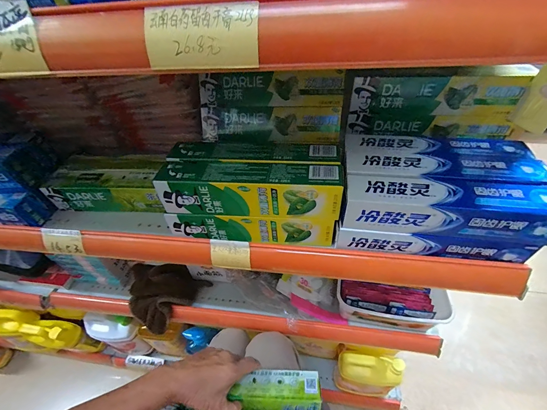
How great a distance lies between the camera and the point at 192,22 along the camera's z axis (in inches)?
6.47

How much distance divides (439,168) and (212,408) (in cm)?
40.5

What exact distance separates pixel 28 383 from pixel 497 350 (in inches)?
64.67

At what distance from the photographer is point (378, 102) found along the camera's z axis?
389 mm

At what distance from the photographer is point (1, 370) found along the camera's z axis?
843mm

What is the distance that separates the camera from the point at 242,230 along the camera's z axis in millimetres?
392

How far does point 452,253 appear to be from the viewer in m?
0.344

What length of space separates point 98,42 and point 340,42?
0.164 meters

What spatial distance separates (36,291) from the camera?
642 mm

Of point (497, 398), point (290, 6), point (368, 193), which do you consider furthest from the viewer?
point (497, 398)

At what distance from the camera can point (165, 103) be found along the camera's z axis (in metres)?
0.541

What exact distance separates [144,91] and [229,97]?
0.207m

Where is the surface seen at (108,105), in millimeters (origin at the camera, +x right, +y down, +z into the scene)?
(-341, -205, 560)

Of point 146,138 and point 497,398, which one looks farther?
point 497,398

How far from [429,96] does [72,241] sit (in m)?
0.560

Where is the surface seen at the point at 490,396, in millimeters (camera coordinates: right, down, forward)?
(761, 670, 950)

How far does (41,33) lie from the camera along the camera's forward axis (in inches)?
7.13

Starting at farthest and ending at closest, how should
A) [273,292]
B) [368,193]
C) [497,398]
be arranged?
[497,398] → [273,292] → [368,193]

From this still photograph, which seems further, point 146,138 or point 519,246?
point 146,138

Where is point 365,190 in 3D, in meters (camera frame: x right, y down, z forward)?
(0.105, -0.016, 0.309)

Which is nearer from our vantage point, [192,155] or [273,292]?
[192,155]

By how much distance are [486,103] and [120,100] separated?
624 mm

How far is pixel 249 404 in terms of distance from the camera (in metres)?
0.379
